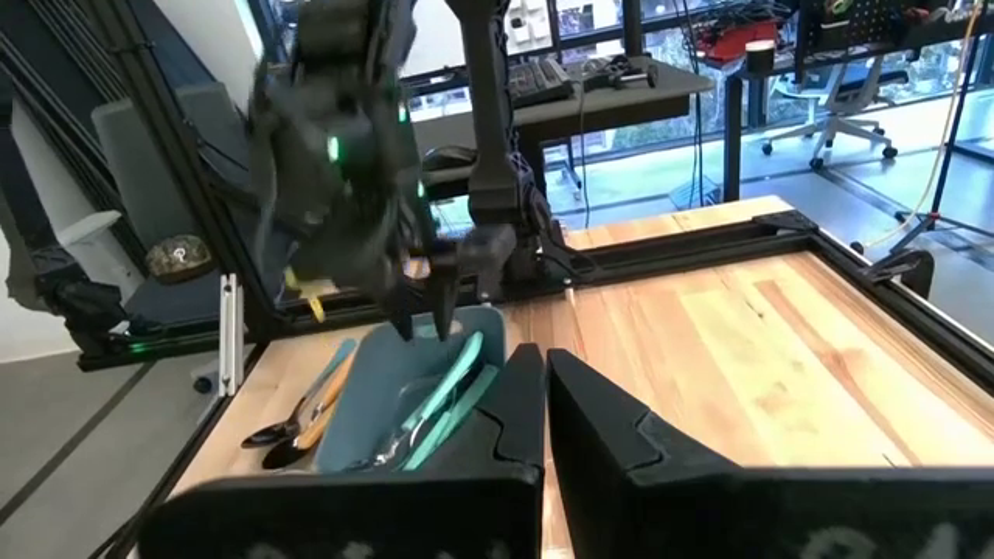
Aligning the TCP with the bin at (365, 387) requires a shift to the left.
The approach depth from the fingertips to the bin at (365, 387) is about 306 mm.
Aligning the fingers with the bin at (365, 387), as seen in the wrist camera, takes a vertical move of 203 mm down.
